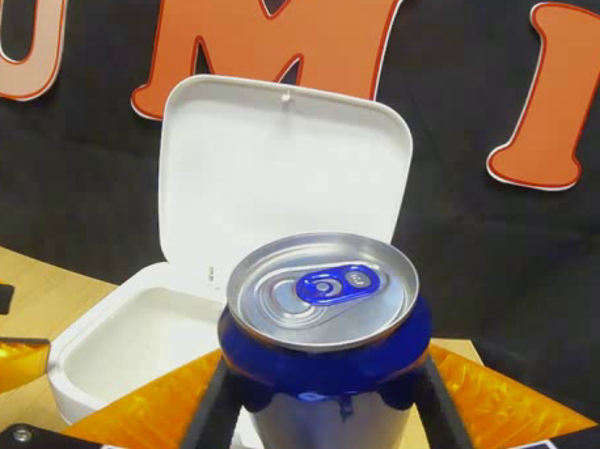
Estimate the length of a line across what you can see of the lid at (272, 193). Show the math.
Actual size: about 19.1 cm
Endpoints: (159, 178), (398, 210)
Size in pixels = sqrt((398 - 159)^2 + (210 - 178)^2) = 241 px
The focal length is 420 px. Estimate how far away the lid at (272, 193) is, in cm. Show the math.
Distance = focal length * actual size / size in pixels = 420 * 19.1 / 241 = 33.3 cm
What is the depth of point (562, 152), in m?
0.52
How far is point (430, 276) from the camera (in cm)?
63.1
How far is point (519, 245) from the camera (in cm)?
59.5
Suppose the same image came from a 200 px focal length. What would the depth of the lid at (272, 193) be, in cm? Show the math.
Distance = focal length * actual size / size in pixels = 200 * 19.1 / 241 = 15.9 cm
